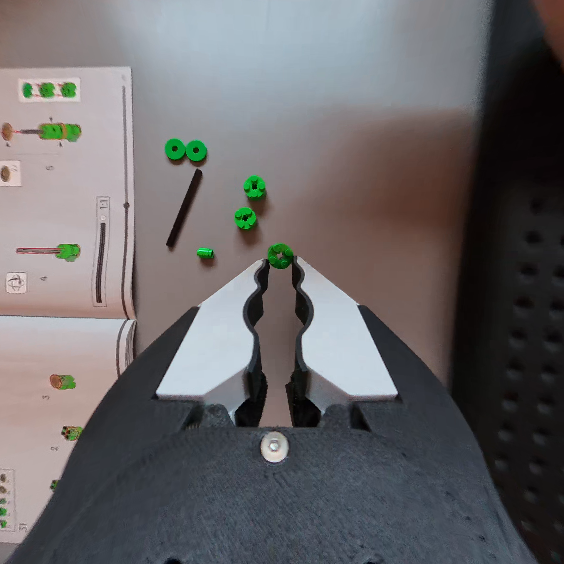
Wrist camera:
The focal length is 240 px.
* **pixel (78, 146) z-depth:** 185 millimetres
* **pixel (382, 200) z-depth:** 181 millimetres
* **depth diff pixel (478, 6) - pixel (191, 417):** 111 millimetres
* **pixel (382, 200) → pixel (478, 6) length:** 154 millimetres
* **sensor-to-pixel (505, 85) distance:** 159 millimetres
* **range pixel (3, 284) to pixel (78, 146):** 123 millimetres
